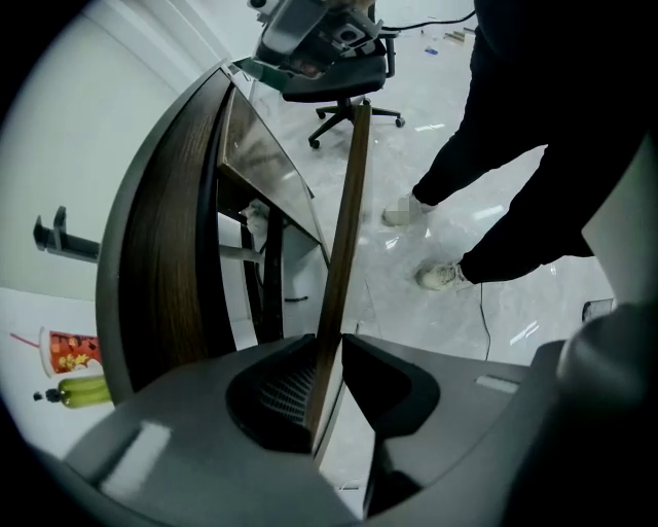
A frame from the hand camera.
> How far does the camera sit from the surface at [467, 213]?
~66.0 centimetres
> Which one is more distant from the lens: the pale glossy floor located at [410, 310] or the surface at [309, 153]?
the surface at [309, 153]
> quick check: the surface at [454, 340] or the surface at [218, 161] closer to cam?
the surface at [218, 161]
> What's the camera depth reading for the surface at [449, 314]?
~64.8 centimetres
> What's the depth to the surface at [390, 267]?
~75.9 centimetres
